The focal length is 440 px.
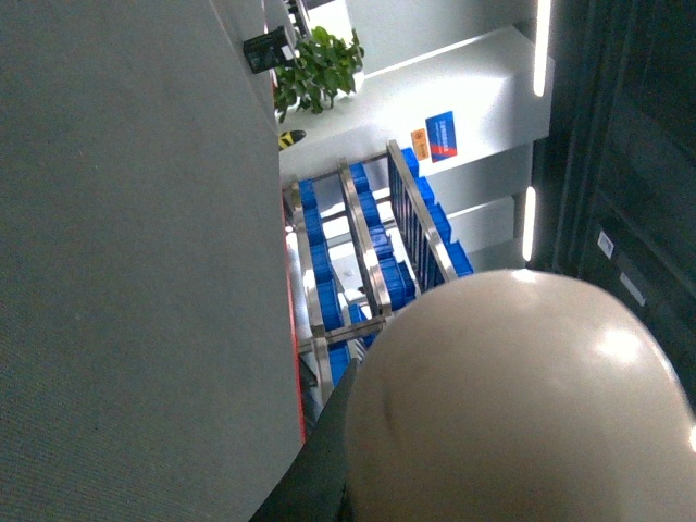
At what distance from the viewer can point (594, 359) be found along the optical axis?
70 mm

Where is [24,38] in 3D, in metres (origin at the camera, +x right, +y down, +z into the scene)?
(-0.262, -0.182, 0.340)

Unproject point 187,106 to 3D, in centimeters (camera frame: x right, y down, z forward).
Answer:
(-26.1, -25.1, 66.0)

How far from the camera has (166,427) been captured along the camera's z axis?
35.9cm

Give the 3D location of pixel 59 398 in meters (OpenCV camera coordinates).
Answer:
(-0.182, 0.077, 0.262)

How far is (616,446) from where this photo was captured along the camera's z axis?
0.064 metres

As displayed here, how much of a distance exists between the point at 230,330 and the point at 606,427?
530 mm

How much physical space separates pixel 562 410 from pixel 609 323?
0.063 ft

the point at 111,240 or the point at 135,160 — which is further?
the point at 135,160

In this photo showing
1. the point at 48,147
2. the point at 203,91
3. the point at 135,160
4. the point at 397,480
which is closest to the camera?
the point at 397,480

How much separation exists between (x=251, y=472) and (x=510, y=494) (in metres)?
0.484

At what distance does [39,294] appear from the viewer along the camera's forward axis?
10.71 inches

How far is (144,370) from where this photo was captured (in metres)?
0.353

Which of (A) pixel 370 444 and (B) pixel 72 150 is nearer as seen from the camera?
(A) pixel 370 444

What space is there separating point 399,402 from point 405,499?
0.050 ft

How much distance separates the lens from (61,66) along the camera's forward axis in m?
0.374

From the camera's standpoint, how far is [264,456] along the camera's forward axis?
533mm

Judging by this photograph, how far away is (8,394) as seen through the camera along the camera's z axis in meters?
0.232

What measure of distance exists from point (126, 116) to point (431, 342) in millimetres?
496

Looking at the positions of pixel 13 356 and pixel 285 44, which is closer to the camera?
pixel 13 356

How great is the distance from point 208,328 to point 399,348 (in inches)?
17.77

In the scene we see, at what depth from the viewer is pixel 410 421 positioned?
7.4 centimetres

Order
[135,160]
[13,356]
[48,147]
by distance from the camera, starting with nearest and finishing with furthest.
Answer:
[13,356] → [48,147] → [135,160]
